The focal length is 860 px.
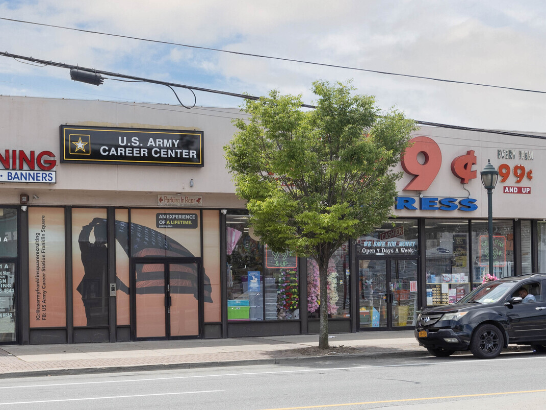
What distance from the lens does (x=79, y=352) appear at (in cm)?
1892

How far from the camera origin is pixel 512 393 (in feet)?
36.3

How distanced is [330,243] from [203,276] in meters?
4.53

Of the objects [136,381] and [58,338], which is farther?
[58,338]

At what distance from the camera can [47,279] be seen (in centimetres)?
2082

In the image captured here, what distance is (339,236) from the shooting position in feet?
60.4

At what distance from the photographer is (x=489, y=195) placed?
70.6 ft

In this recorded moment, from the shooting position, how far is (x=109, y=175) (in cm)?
2076

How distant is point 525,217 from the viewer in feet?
82.7

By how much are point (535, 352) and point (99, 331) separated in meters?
10.3

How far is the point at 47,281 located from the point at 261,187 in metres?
6.12

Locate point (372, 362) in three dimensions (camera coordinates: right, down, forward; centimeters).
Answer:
(198, 312, 1705)

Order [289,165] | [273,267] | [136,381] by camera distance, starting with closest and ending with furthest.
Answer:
[136,381] → [289,165] → [273,267]

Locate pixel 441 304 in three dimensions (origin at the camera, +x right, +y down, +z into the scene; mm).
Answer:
(4625, 2723, 23466)

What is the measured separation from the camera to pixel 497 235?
25.4m

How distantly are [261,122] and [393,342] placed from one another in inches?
248

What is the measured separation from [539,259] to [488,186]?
6054mm

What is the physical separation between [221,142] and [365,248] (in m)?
5.09

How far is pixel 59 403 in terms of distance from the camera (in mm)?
11476

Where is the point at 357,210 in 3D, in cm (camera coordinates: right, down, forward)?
(180, 12, 1841)

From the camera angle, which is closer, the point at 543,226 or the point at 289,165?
the point at 289,165

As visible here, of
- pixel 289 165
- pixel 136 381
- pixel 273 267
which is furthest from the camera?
pixel 273 267

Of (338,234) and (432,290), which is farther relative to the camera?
(432,290)
